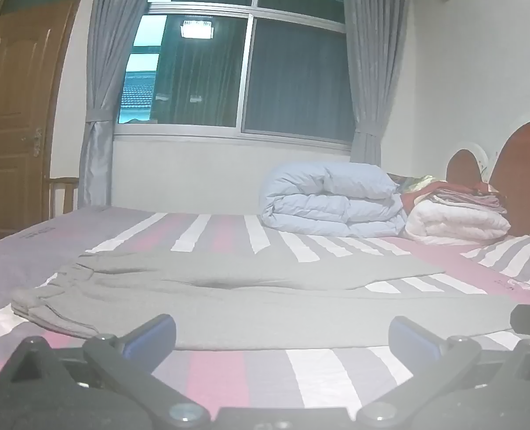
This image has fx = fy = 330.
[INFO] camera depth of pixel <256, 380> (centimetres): 28
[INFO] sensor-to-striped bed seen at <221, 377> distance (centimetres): 28
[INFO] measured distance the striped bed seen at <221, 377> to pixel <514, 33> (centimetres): 184
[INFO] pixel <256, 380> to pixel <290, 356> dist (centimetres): 6
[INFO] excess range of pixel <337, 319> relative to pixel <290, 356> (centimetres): 11
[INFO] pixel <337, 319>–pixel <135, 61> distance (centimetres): 204
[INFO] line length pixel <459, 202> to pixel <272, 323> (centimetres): 105
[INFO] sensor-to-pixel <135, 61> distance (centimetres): 183
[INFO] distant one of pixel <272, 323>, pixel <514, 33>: pixel <514, 33>
